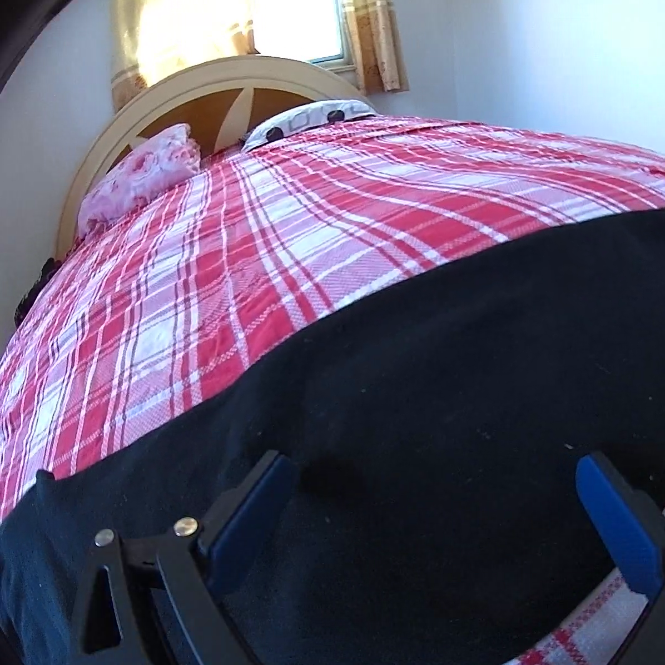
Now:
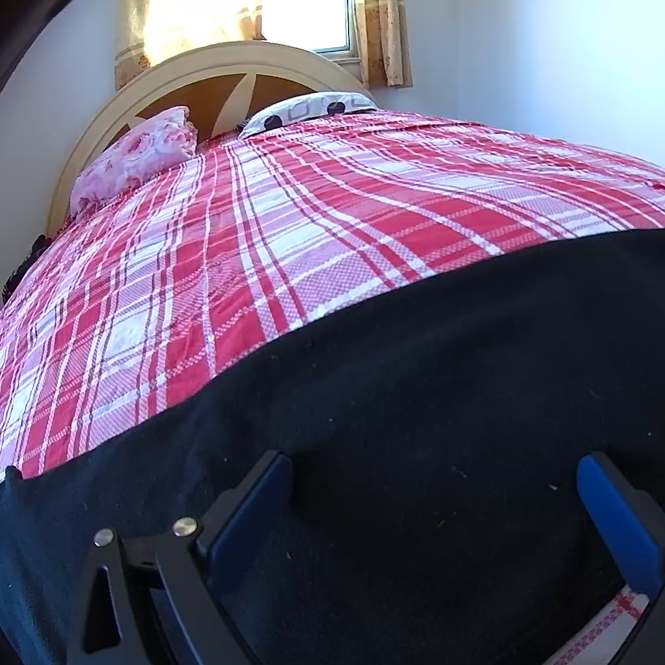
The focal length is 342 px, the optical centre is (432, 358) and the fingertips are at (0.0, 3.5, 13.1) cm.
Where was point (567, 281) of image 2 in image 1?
[570, 260]
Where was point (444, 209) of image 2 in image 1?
[453, 205]
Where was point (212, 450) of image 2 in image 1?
[250, 429]
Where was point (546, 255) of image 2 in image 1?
[551, 238]
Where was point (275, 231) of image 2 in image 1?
[293, 235]
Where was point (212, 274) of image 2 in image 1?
[236, 279]
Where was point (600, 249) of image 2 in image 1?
[601, 231]
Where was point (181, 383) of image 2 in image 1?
[215, 378]
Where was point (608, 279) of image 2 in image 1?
[607, 258]
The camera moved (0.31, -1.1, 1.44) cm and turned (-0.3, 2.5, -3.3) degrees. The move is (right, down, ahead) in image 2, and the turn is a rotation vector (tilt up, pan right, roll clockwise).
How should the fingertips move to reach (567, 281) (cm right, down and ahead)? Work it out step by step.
In image 1: (570, 260)
Lens distortion: too large to triangulate
Depth by eye ≈ 15.0 cm
Right of the camera ≈ 6.4 cm
Down from the camera ≈ -3.7 cm
From the fingertips = (right, down, depth) − fingertips = (6.4, -3.7, 15.0) − (0.0, 3.5, 13.1) = (6.4, -7.2, 1.9) cm
Between the fingers? no
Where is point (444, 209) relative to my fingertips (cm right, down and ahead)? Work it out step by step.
In image 1: (453, 205)
Lens distortion: small
With the camera's turn undone = (453, 205) rotated by (0.3, -2.5, 3.3) degrees = (447, 204)
Disparity in y = 204 − 209 = -5 px, too small to triangulate
Depth by eye ≈ 22.4 cm
Right of the camera ≈ 0.8 cm
Down from the camera ≈ -10.4 cm
From the fingertips = (right, down, depth) − fingertips = (0.8, -10.4, 22.4) − (0.0, 3.5, 13.1) = (0.8, -13.9, 9.3) cm
Between the fingers? no
